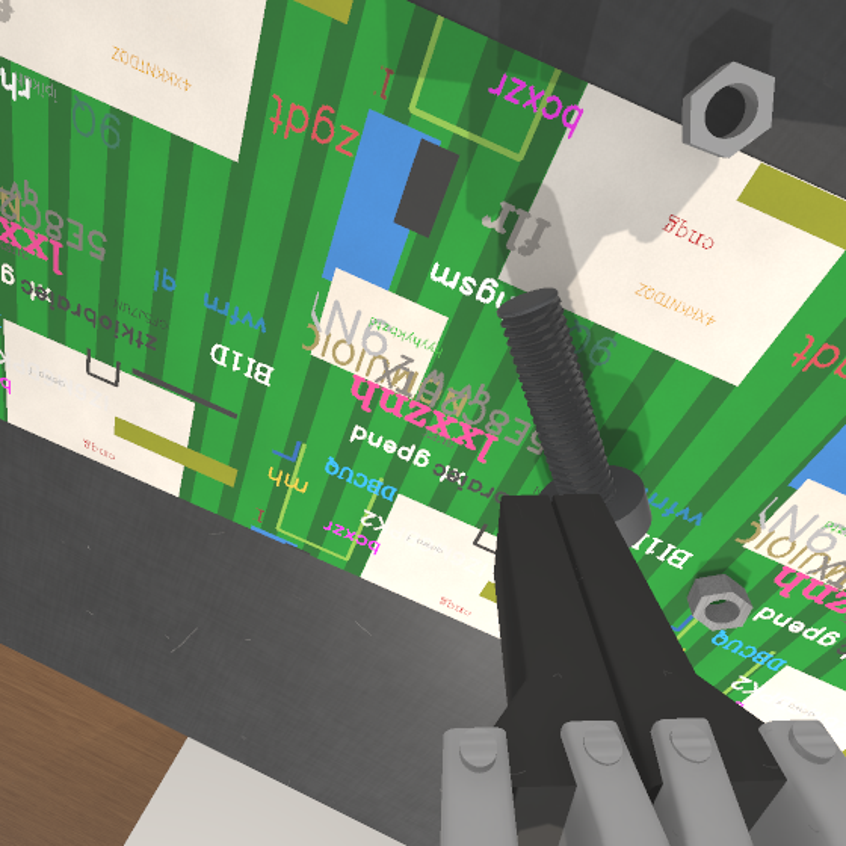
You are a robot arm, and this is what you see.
hey which is nearer the gripper tips, the bolt at pixel (567, 411) or the nut at pixel (751, 120)? Answer in a sentence. Answer: It's the bolt.
what sideways move puts the gripper in line with the nut at pixel (721, 611)? Tell me briefly. Answer: Probably 98 mm right.
With 30 mm more along my pointing direction, would I still be short of the nut at pixel (721, 611)? Reply YES or NO. Answer: YES
how much distance between gripper fingers and the point at (70, 52)
Answer in a sentence. Answer: It's 210 mm.
What's the horizontal offset of the point at (179, 67) from the tool tip in this view? Answer in a sentence. Answer: It comes to 101 mm left.
